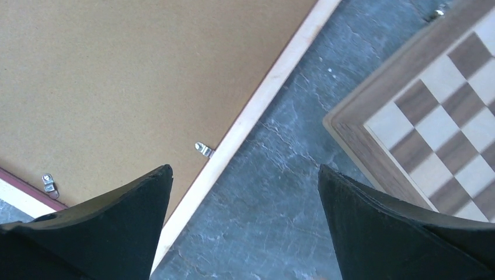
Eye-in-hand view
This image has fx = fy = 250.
tool tip to the plain brown backing board at (131,76) along axis: 0.100 metres
the plain brown backing board at (131,76) horizontal offset from tool tip: 0.098 metres left
the metal clip at (50,189) lateral side: left
